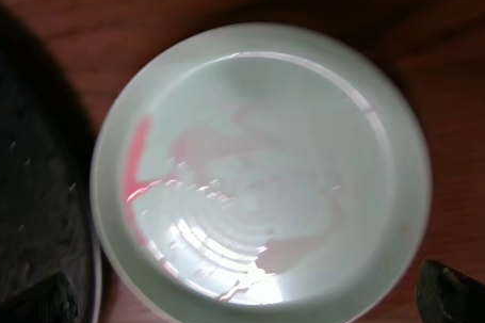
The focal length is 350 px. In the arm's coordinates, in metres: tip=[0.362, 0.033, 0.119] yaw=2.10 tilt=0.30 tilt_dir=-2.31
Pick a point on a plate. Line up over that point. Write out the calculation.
Plate: at (261, 176)
Where the gripper would land: (254, 195)
Offset right in the picture ~ 0.005 m
Offset up in the picture ~ 0.012 m
Picture right, in the arm's axes = (cos(yaw), sin(yaw)) = (cos(2.10), sin(2.10)) = (-0.505, 0.863)
Picture up, in the arm's axes = (-sin(yaw), cos(yaw)) = (-0.863, -0.505)
Move = offset right * picture right + offset up * picture up = 0.005 * (-0.505, 0.863) + 0.012 * (-0.863, -0.505) = (-0.013, -0.002) m
New position = tip + move = (0.362, 0.033) + (-0.013, -0.002) = (0.349, 0.031) m
Length of the move = sqrt((-0.013)**2 + (-0.002)**2) = 0.013 m
Lined up already (within 0.02 m)? 0.013 < 0.02, so yes
